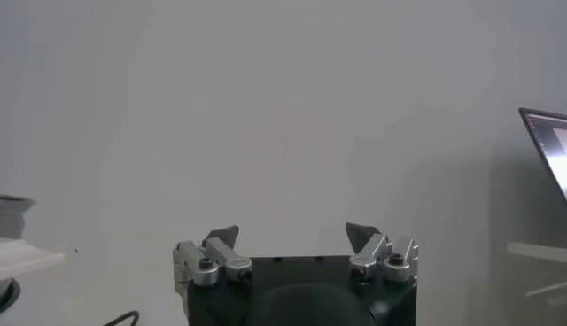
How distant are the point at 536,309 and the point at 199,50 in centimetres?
79.1

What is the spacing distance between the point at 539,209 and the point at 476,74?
293 millimetres

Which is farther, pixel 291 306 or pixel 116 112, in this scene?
pixel 116 112

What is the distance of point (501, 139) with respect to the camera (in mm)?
578

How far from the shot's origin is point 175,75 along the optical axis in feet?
1.782

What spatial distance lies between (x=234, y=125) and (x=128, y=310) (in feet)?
1.203

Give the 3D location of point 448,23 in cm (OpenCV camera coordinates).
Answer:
(34.0, -30.1, 60.1)

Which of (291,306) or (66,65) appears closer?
(291,306)

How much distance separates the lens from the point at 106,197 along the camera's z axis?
1.674 ft

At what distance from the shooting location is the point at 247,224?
0.520 m

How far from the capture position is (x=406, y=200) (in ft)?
1.792

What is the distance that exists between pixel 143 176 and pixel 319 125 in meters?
0.332

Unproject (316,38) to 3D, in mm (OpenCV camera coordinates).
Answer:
(62, -255, 572)

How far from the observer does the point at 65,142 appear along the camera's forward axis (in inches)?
20.30

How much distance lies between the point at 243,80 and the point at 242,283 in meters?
0.467

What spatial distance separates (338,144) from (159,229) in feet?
1.172

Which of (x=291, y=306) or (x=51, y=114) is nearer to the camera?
(x=291, y=306)

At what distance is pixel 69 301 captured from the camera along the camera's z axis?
487 mm

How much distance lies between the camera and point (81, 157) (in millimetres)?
515

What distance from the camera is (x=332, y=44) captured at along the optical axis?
574 mm

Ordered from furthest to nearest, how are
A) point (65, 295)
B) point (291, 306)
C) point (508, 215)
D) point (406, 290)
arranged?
1. point (508, 215)
2. point (65, 295)
3. point (406, 290)
4. point (291, 306)

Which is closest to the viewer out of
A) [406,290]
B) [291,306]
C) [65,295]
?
[291,306]

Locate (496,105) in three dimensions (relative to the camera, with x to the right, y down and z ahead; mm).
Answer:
(429, -127, 587)
